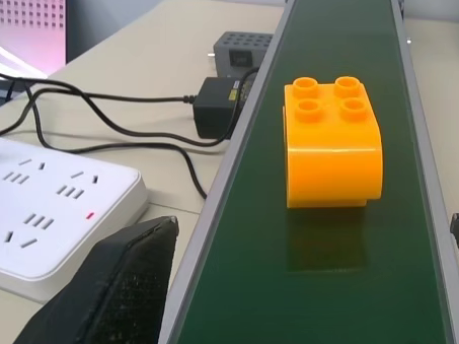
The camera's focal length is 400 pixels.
the block at column 331, row 143 grip opening: 3.2 cm.
distance camera to the white power strip at column 31, row 202: 24.6 cm.
